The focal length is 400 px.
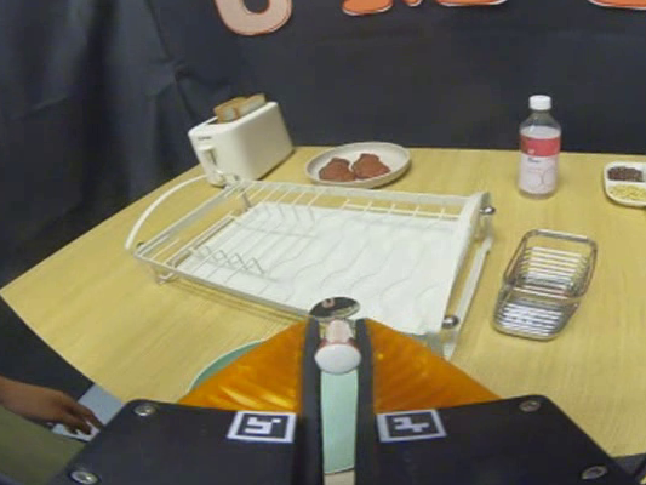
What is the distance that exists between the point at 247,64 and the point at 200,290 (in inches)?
33.99

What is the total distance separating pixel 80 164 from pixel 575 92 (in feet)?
4.359

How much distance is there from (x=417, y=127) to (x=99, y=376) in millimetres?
892

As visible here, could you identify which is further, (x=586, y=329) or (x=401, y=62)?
(x=401, y=62)

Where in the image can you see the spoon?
(336,342)

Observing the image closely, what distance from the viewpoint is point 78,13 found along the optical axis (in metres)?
0.807

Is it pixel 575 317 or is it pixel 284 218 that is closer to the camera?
pixel 575 317

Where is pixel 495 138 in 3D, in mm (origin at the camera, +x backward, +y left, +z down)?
(-838, -405, -267)

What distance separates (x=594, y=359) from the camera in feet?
1.008

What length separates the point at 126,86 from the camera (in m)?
1.042

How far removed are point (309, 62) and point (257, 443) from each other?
3.476 feet

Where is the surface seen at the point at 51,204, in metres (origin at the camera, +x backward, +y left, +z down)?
(-0.980, 0.806, -0.098)

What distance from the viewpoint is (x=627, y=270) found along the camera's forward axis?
385 mm

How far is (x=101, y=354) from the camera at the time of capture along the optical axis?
1.472ft

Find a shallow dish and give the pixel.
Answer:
(359, 164)

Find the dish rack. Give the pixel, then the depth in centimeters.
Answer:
(315, 251), 56.5 centimeters

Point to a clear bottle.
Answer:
(539,148)

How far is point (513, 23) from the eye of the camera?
0.627 metres

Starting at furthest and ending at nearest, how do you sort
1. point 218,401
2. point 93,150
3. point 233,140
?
point 93,150 > point 233,140 > point 218,401

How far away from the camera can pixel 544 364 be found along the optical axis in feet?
1.067

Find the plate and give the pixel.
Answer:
(221, 363)

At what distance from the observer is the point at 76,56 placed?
34.24 inches
